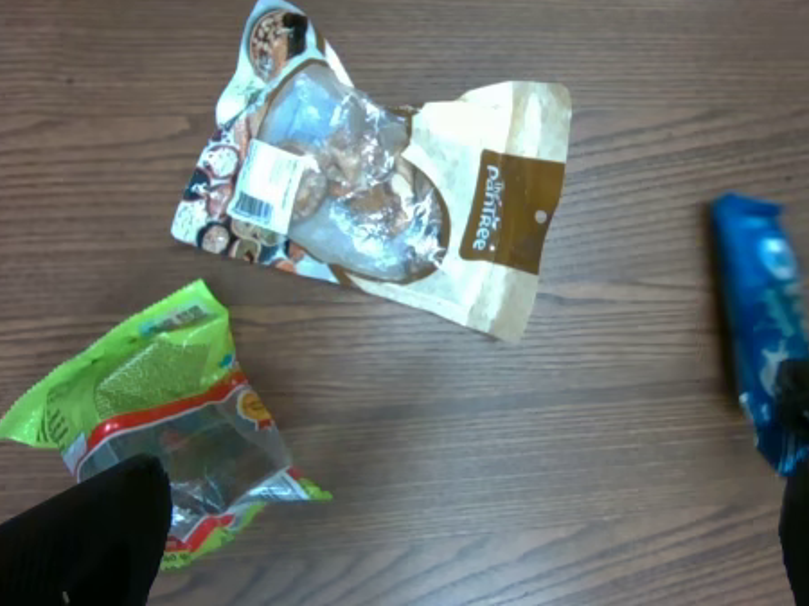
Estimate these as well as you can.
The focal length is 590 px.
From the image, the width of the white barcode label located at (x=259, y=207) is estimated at 1.4 inches.
